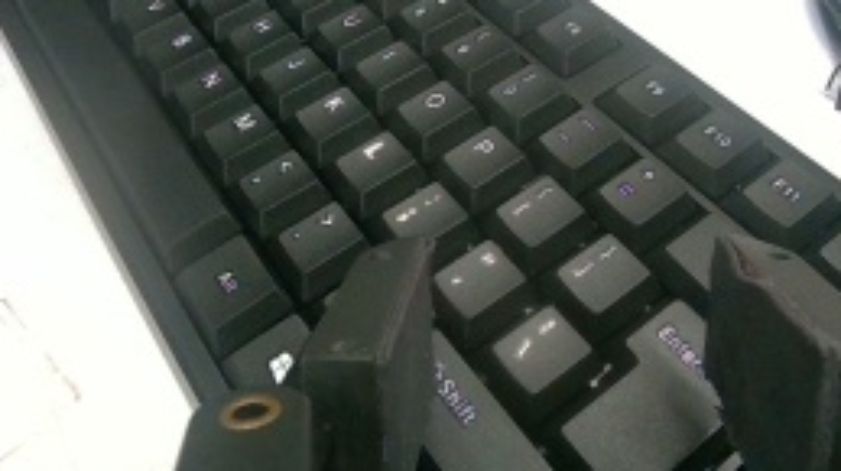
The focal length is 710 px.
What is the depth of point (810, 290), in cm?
8.0
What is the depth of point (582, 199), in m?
0.147
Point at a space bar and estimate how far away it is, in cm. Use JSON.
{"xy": [186, 222], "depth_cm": 14.8}
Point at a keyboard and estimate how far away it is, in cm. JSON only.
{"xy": [326, 82], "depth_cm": 16.8}
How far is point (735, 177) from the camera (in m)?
0.145
